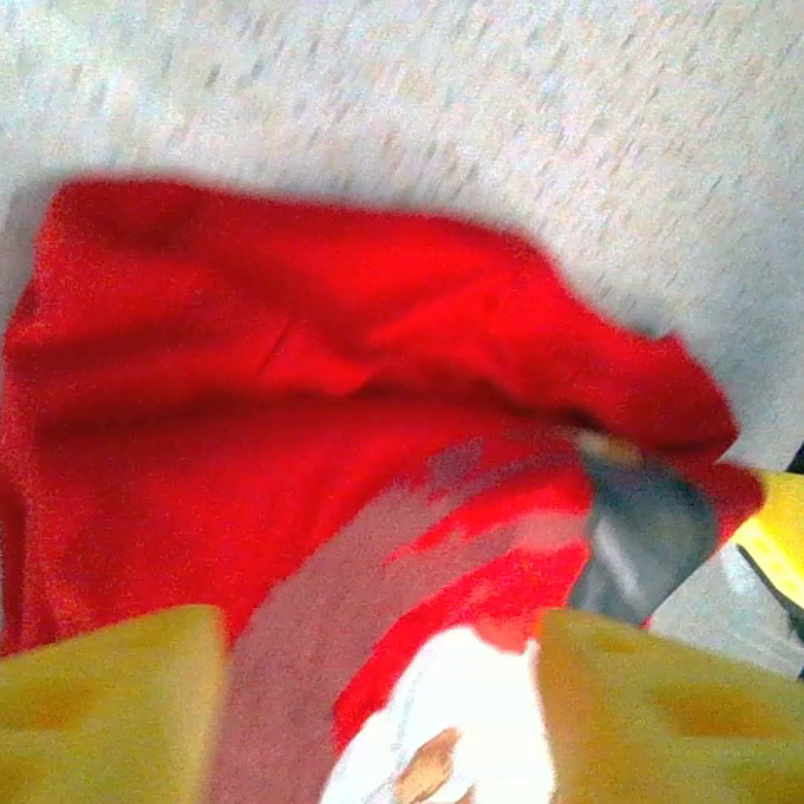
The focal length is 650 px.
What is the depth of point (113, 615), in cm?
11.9
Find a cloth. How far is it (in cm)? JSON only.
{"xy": [287, 414], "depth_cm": 13.9}
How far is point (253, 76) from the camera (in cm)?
13.4
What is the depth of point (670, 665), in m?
0.071
